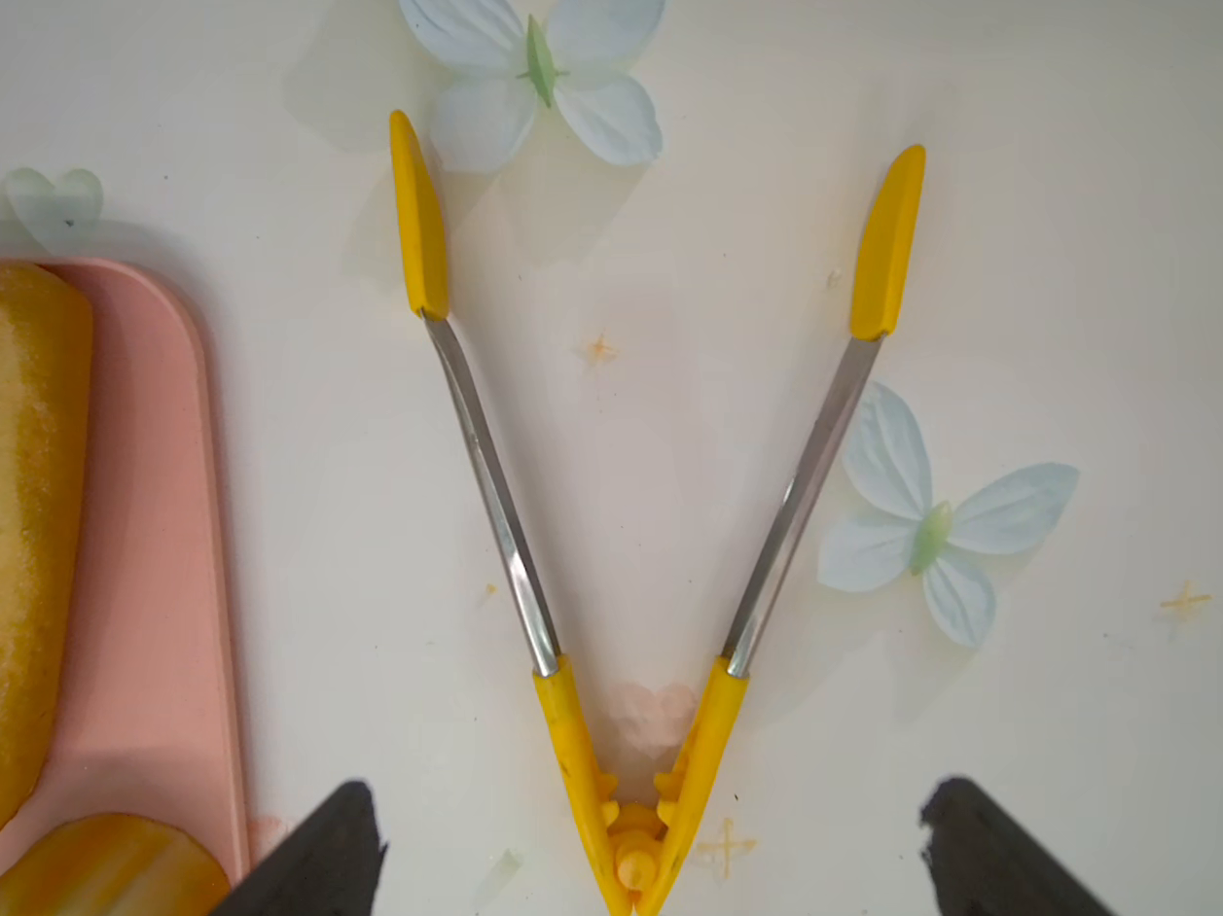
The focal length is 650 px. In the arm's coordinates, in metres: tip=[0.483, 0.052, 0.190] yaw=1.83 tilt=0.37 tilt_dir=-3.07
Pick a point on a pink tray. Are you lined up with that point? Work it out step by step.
Pink tray: at (142, 755)
Going straight down, the gripper lands at: (628, 515)
Offset right in the image ≈ -0.196 m
Offset up in the image ≈ -0.089 m
Image right, in the arm's axes = (cos(yaw), sin(yaw)) = (cos(1.83), sin(1.83)) = (-0.256, 0.967)
Image up, in the arm's axes = (-sin(yaw), cos(yaw)) = (-0.967, -0.256)
Move = offset right × image right + offset up × image up = -0.196 × (-0.256, 0.967) + (-0.089) × (-0.967, -0.256) = (0.136, -0.167) m
Goal = tip + move = (0.483, 0.052) + (0.136, -0.167) = (0.619, -0.115) m
Distance to move = √(0.136² + (-0.167)²) = 0.215 m
Lined up (within 0.02 m)? 0.215 ≥ 0.02, so no
